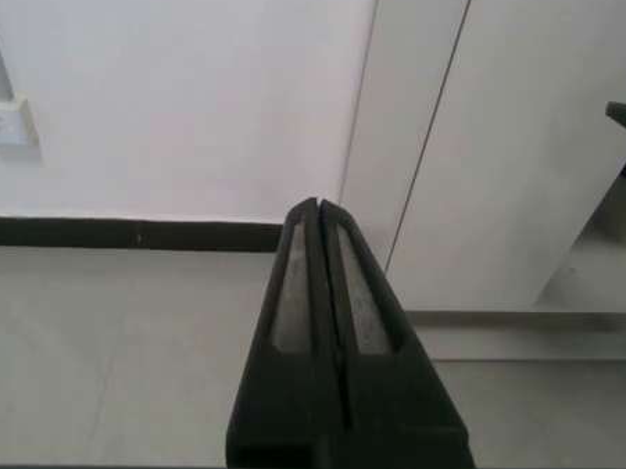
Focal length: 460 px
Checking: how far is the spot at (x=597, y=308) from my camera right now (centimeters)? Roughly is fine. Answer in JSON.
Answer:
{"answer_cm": 54}
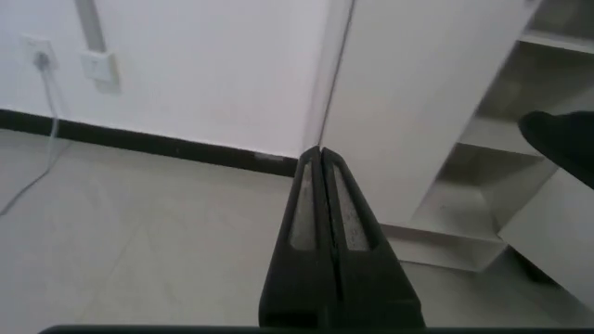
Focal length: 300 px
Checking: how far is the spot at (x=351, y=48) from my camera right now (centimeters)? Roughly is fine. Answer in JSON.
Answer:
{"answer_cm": 31}
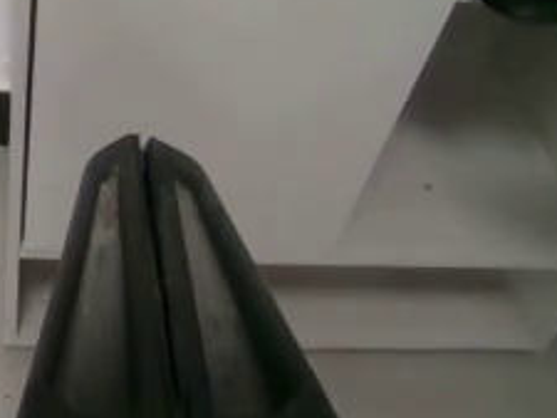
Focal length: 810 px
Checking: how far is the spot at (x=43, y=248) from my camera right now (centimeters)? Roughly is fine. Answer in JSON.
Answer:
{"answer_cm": 41}
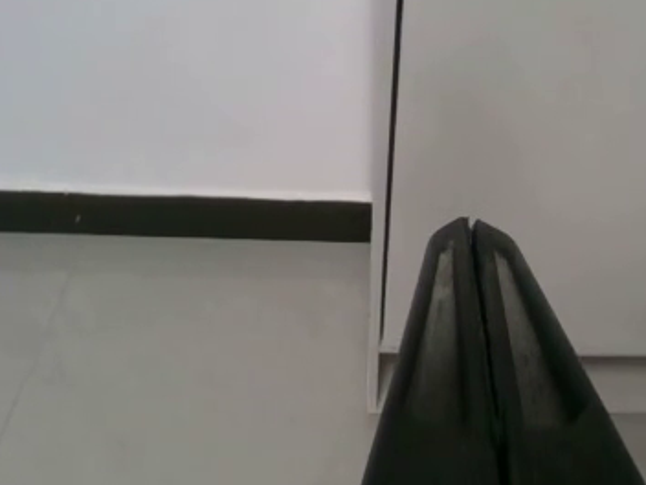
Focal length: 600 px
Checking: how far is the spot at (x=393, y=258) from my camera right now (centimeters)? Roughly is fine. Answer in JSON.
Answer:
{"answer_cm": 33}
